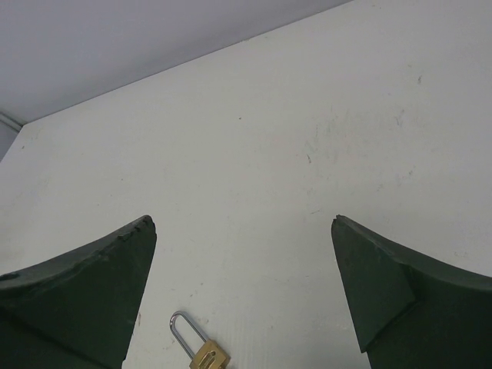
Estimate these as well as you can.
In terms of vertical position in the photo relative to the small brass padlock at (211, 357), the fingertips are further up.
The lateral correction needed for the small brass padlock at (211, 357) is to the left.
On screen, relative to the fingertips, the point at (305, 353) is lower.
